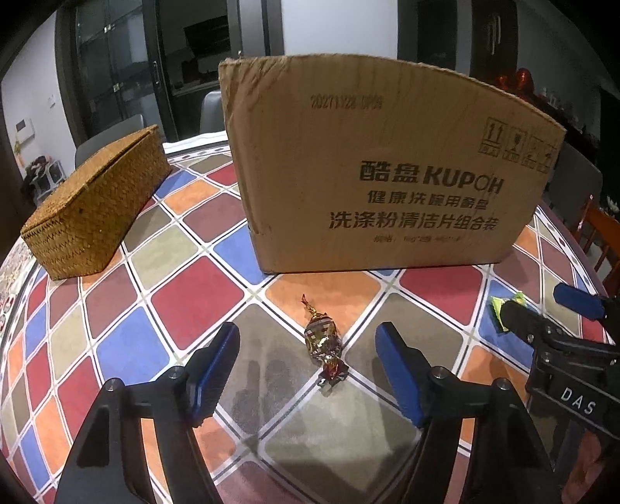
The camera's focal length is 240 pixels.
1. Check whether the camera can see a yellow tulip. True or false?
false
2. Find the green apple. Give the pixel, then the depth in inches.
I don't see any green apple in this image.
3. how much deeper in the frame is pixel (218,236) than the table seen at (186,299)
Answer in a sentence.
Depth difference is 1.9 inches.
